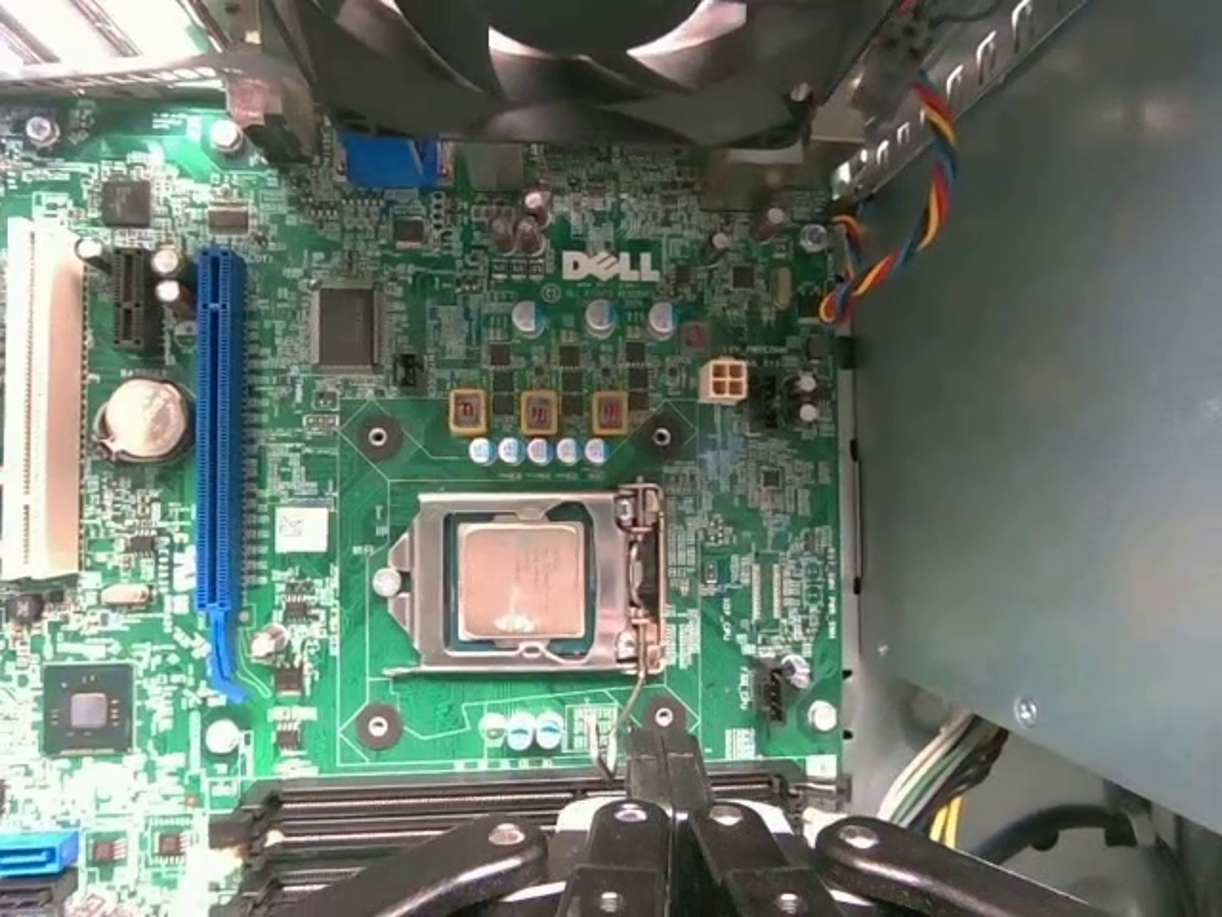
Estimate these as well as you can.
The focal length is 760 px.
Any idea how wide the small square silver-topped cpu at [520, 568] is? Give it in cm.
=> 3.2 cm
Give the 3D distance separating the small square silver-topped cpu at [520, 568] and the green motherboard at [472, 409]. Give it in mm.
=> 42 mm
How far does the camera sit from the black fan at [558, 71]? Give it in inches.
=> 5.8 in
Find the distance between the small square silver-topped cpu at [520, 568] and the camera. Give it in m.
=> 0.192 m
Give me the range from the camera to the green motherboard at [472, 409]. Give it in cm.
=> 19.2 cm
